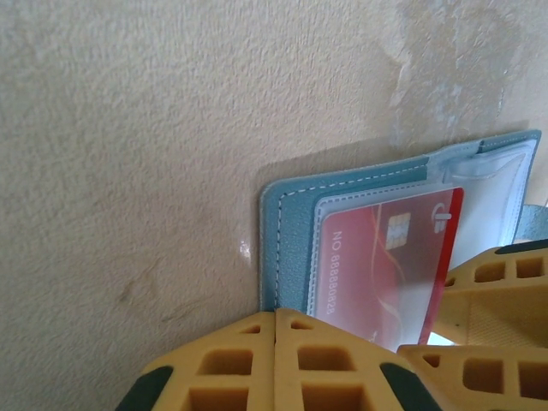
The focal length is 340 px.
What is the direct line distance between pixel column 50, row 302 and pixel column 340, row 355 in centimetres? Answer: 6
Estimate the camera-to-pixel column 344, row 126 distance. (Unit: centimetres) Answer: 9
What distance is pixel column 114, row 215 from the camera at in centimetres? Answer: 6
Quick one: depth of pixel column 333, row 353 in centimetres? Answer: 7
